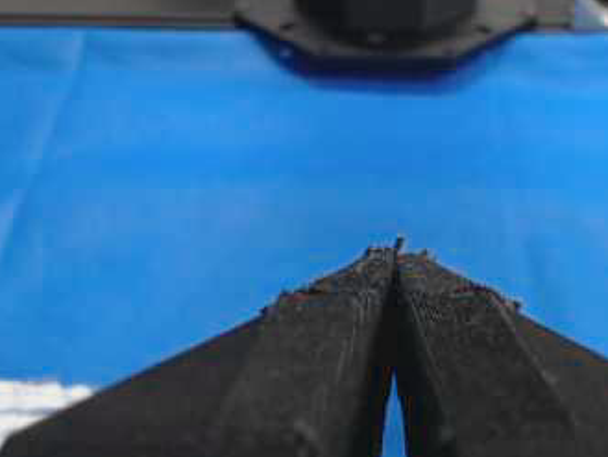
**distance camera the point at (47, 36)
Measure in meters.**
0.807 m

**From the camera, how far is the point at (117, 291) (meters)?**
0.144 m

**How far is the point at (10, 358) from the point at (278, 211) (meters)?**
0.519 m

**Camera-to-point at (573, 289) range (meters)?**
0.573 m

**From this vantage point, how far off is the point at (141, 2) (meters)?**
0.871 m

**Please tell me whether the point at (10, 358) or the point at (278, 211) is farther from the camera.**
the point at (278, 211)

**So how far away from us is the point at (71, 230) in this picture (meters)?**
0.626 m

